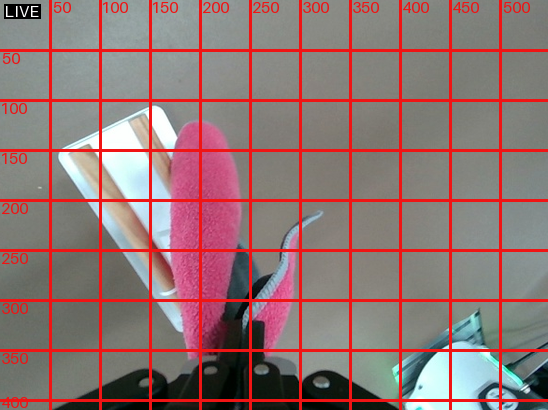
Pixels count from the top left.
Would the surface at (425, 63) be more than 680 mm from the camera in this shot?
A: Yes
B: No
B: No
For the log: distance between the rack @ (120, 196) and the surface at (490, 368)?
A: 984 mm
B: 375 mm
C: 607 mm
C: 607 mm
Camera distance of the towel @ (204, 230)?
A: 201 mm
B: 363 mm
A: 201 mm
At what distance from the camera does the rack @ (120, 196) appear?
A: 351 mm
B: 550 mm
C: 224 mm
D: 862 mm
A: 351 mm
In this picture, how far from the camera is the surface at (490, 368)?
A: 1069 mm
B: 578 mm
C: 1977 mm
B: 578 mm
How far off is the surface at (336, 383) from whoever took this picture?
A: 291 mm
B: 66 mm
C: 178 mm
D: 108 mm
D: 108 mm
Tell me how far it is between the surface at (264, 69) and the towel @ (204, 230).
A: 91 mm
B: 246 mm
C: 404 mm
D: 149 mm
B: 246 mm
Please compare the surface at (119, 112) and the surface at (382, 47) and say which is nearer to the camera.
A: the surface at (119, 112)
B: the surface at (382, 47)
A: the surface at (119, 112)
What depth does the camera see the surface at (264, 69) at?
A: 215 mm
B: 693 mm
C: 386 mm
C: 386 mm
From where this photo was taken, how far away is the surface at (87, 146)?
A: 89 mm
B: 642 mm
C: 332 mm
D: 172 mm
C: 332 mm
